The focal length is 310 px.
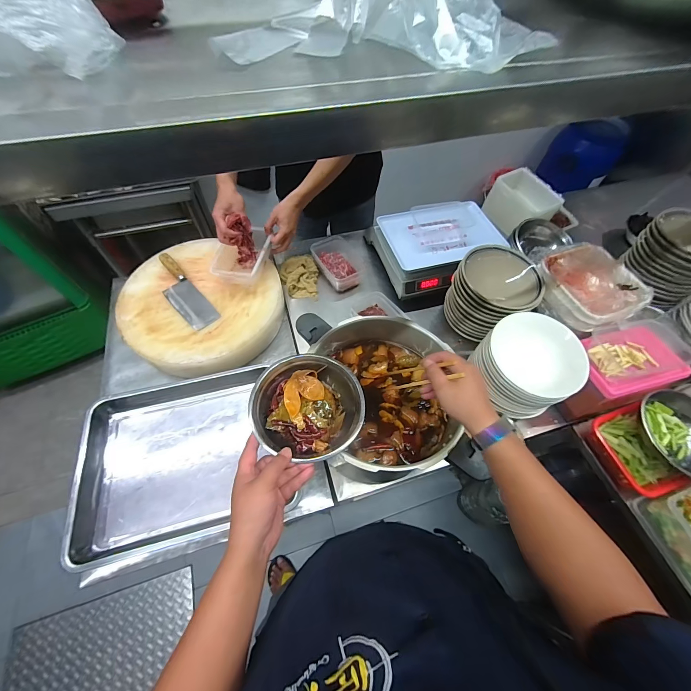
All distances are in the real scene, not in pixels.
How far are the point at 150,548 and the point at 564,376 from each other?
931 millimetres

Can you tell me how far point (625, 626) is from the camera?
273 mm

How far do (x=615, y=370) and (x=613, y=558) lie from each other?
0.438 metres

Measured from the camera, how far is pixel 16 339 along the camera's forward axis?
54.47 inches

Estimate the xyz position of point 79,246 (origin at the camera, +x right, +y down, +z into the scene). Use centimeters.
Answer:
(-122.5, -45.8, 140.9)

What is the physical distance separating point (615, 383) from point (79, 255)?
2016 millimetres

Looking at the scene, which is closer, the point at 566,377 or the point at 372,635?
the point at 372,635

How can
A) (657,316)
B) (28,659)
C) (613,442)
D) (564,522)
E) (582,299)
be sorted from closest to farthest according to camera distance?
(564,522) → (613,442) → (582,299) → (657,316) → (28,659)

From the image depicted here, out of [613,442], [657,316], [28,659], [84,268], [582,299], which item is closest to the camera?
[613,442]

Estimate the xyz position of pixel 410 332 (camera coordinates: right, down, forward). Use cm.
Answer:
(15.5, -3.2, 72.9)

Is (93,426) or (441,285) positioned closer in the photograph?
(93,426)

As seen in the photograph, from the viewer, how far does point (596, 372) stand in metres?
0.639

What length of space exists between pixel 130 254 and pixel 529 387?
76.62 inches

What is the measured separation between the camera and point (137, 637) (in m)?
1.064

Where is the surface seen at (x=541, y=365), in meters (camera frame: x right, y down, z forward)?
(0.457, 0.046, 0.712)

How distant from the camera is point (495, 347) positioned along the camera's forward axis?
79.3 cm

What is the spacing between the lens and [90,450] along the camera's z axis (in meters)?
0.656

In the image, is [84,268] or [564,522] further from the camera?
[84,268]

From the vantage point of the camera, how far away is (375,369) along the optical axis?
69.2cm

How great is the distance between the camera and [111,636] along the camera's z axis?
3.470ft

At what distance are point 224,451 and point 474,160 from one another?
99.92 inches

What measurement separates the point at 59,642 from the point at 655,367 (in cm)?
192.6

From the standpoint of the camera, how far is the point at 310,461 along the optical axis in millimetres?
449
